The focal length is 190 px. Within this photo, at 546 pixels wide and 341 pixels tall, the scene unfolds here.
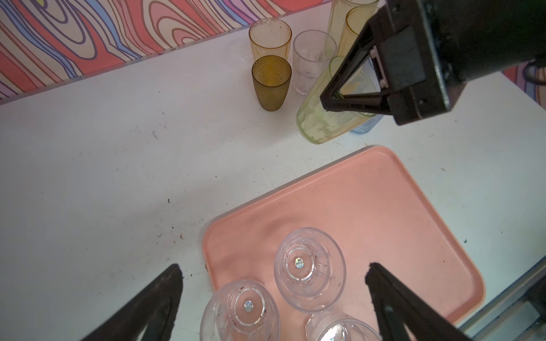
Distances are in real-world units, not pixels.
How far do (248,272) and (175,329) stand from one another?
0.122m

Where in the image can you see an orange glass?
[270, 38]

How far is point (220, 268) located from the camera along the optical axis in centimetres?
29.8

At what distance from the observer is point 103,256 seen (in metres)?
0.304

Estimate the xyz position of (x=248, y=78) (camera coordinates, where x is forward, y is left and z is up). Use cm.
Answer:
(44.5, 6.0, 19.5)

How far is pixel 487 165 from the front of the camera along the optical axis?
0.377 meters

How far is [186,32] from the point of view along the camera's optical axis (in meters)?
0.489

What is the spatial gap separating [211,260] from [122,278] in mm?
136

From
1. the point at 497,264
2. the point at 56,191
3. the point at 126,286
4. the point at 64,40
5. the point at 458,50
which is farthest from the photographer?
the point at 64,40

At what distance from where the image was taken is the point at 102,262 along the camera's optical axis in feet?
0.986

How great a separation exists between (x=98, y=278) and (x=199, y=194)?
0.184m

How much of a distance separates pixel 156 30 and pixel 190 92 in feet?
0.595

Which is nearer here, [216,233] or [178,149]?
[216,233]

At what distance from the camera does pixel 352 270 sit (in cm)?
30.3

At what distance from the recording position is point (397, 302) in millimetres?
72

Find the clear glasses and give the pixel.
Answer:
[310, 270]

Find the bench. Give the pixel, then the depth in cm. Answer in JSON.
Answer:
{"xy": [118, 147], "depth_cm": 37.4}

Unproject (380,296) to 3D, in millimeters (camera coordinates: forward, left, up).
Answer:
(83, -46, -52)

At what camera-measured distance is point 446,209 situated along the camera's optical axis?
34.3cm

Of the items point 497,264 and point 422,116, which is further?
point 497,264
